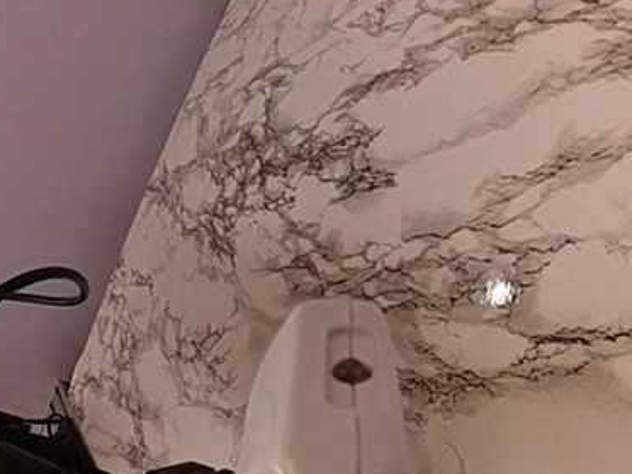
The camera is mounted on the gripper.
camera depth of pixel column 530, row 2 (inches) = 13.8
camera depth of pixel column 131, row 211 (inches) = 35.4
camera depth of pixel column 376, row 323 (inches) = 3.4
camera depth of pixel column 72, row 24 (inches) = 32.4
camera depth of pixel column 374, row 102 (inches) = 17.9
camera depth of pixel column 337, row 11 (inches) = 22.4
